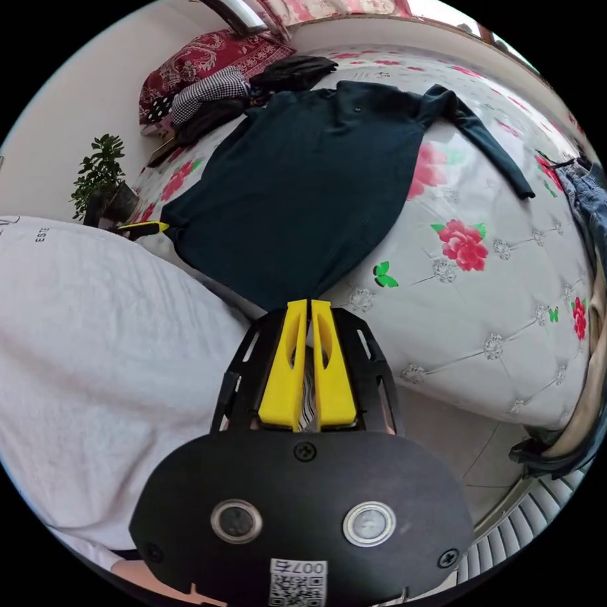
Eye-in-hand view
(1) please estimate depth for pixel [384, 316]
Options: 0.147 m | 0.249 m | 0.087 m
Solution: 0.249 m
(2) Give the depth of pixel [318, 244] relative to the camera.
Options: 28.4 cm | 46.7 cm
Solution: 28.4 cm
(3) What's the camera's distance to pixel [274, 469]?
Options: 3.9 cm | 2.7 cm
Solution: 3.9 cm
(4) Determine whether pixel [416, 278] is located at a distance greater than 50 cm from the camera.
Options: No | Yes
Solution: No
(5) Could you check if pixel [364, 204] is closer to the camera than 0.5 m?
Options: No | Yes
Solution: Yes
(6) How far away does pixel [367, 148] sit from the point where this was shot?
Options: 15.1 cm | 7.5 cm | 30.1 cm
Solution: 30.1 cm
